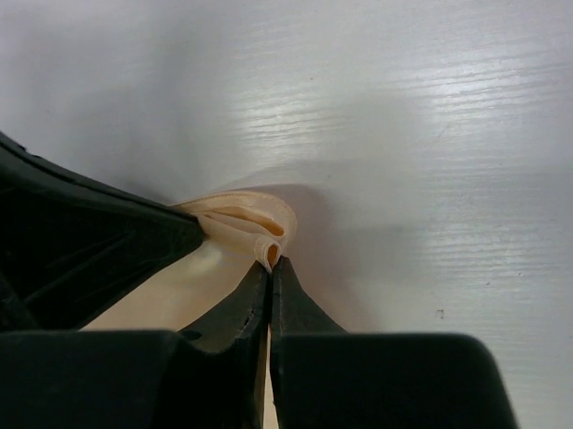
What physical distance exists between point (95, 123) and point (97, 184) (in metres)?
0.059

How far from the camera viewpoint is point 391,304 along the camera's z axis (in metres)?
0.177

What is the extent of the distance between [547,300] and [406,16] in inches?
5.35

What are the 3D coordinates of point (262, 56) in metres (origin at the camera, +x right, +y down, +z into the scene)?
(-0.011, -0.072, 0.166)

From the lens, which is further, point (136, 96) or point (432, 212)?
point (136, 96)

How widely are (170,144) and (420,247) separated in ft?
0.437

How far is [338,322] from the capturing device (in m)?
0.186

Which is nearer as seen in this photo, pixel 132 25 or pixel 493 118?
pixel 493 118

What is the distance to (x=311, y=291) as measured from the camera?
0.610 ft

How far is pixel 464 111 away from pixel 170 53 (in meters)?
0.137

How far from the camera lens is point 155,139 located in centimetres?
19.0

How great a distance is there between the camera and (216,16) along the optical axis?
167 mm

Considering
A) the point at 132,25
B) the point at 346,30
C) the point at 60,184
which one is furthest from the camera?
the point at 132,25

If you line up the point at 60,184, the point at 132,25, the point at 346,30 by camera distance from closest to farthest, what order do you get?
the point at 60,184 → the point at 346,30 → the point at 132,25

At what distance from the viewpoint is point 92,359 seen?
32mm

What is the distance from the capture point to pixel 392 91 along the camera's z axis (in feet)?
0.510

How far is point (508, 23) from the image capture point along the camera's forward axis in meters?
0.139

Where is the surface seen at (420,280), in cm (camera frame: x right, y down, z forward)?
(6.3, 3.1, 17.0)

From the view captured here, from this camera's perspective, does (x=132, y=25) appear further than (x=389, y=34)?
Yes

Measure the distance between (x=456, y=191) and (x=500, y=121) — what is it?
0.107 feet

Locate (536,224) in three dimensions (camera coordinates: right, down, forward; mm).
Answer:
(105, 4, 152)

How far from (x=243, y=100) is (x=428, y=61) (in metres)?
0.082

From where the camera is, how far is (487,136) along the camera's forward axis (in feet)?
0.492
